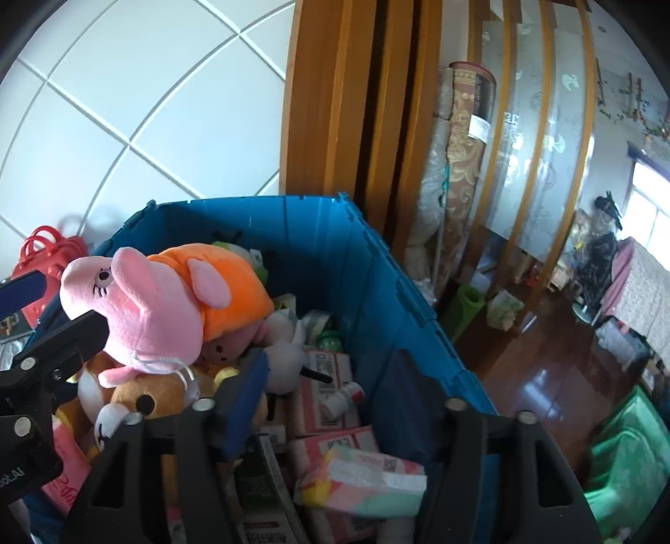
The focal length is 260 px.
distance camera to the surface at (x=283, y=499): 0.161 m.
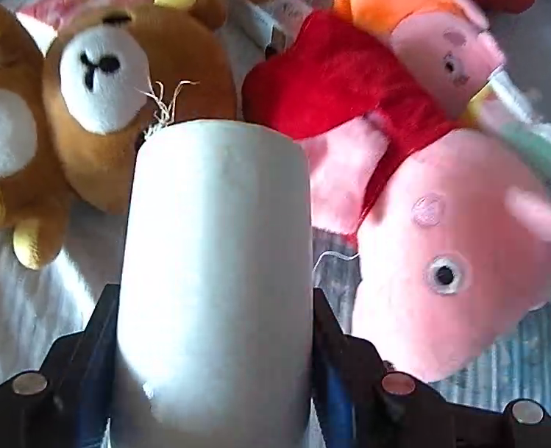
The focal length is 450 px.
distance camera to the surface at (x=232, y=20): 0.390 m.
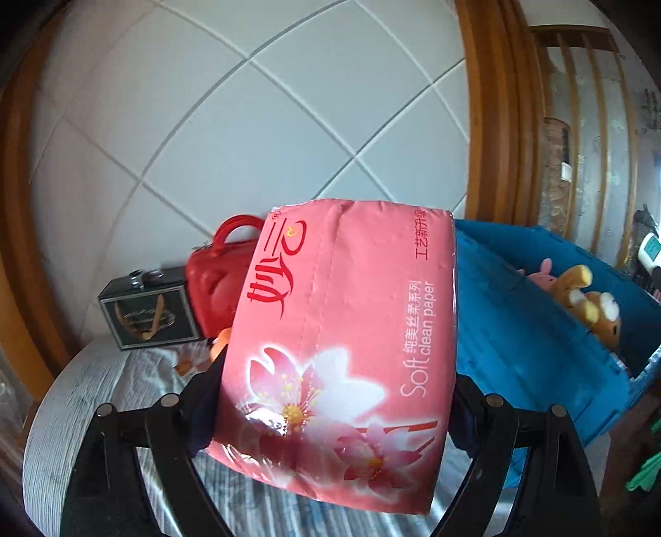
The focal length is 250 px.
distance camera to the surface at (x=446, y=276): 0.082 m.
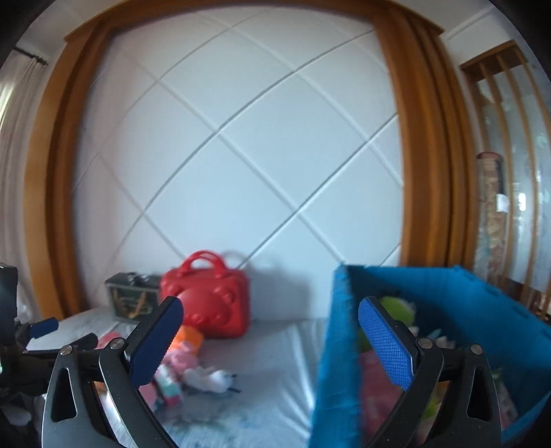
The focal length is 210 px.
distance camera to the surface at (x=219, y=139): 0.707 m.
